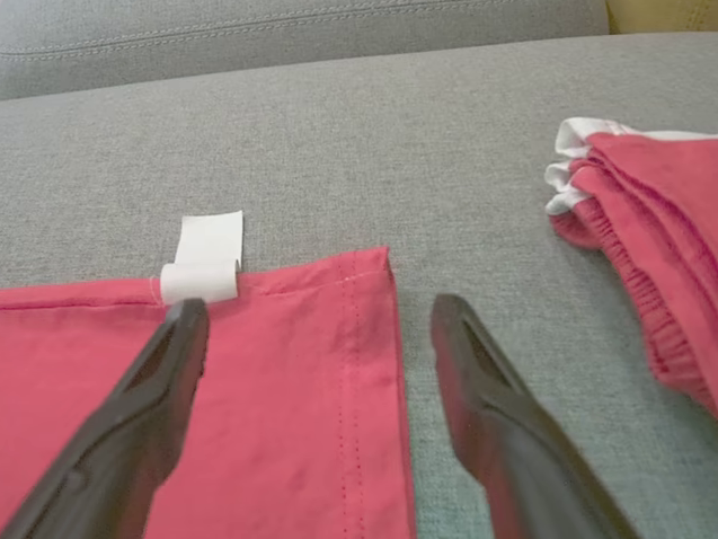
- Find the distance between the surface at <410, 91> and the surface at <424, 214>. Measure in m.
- approx 0.100 m
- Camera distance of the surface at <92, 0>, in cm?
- Its depth is about 44.1 cm.
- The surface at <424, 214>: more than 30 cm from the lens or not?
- no
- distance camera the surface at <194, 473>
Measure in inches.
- The depth is 6.1 in.
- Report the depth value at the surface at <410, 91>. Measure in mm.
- The surface at <410, 91> sits about 291 mm away.
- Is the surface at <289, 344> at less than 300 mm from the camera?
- yes
